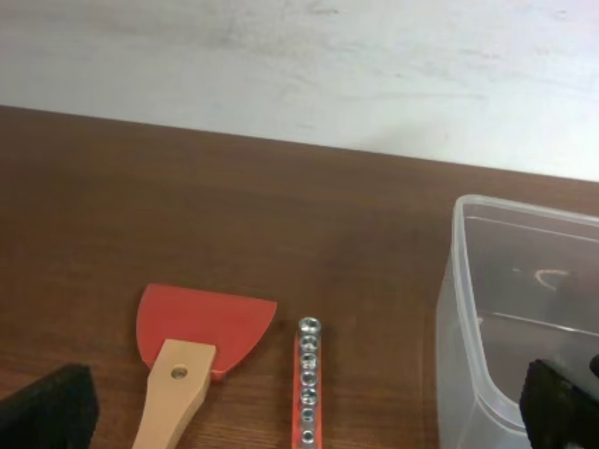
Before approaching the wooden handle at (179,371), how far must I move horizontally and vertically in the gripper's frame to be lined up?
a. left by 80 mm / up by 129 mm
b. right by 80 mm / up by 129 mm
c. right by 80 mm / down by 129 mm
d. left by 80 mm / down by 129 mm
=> d
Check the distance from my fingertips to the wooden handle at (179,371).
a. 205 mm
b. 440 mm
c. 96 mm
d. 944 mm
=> a
